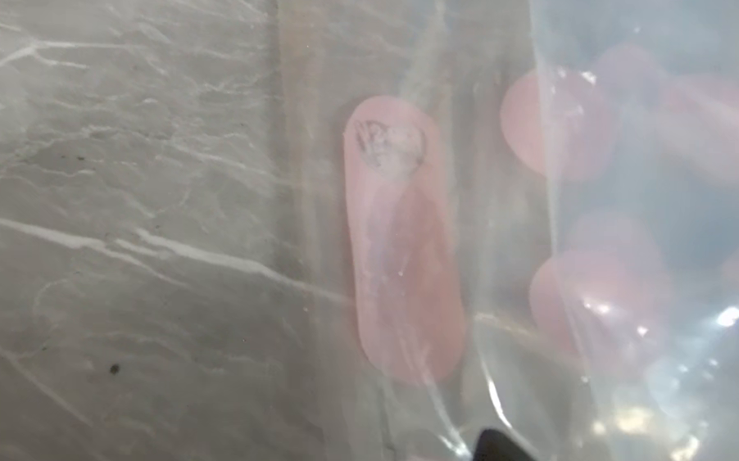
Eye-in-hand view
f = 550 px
Estimate how far from the lens the point at (x=253, y=185) is.
Answer:
~142 mm
How far is the point at (x=325, y=178) from me, looking through this camera?
Answer:
~146 mm
camera to the point at (x=315, y=162) distance pls
Answer:
~146 mm
Need depth of the point at (x=197, y=245) from the camera.
Answer:
~137 mm
What's the z-distance of the point at (x=14, y=304) from the camera?
Answer:
~126 mm
Now find how far the point at (x=714, y=395) is from the point at (x=315, y=162).
Answer:
~101 mm
How far is the point at (x=253, y=185) located from the point at (x=197, y=245)?
Answer:
~21 mm
Compute the norm of the vector from the point at (x=197, y=42) to the point at (x=14, y=304).
Answer:
~82 mm
